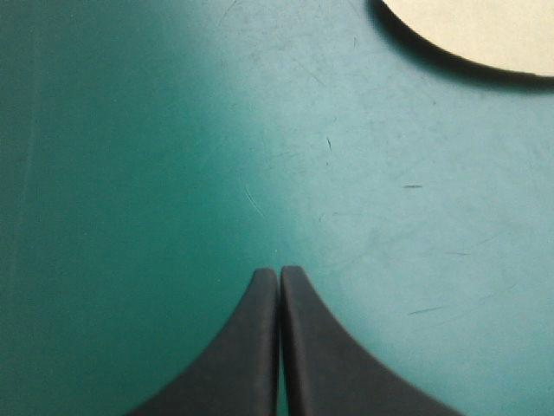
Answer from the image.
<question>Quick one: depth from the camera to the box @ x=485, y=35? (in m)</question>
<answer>Approximately 0.246 m</answer>
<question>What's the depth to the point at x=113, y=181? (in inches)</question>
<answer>Approximately 10.1 in</answer>
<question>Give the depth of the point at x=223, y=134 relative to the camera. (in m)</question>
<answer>Approximately 0.254 m</answer>
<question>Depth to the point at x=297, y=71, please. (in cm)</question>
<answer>Approximately 26.1 cm</answer>
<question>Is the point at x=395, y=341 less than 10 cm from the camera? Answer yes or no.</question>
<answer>No</answer>
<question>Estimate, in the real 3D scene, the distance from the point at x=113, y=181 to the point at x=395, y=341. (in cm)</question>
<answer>Approximately 17.8 cm</answer>
